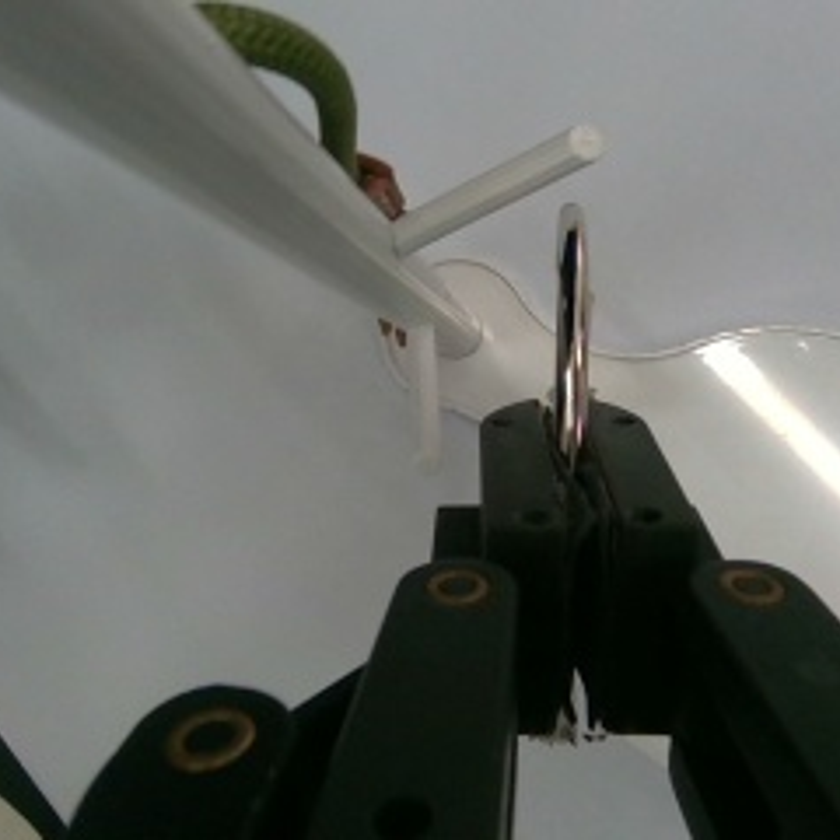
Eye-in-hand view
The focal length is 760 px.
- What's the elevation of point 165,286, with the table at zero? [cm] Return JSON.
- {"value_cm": 0.0}
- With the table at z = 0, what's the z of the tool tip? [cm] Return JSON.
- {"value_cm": 18.3}
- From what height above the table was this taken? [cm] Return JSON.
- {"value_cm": 29.6}
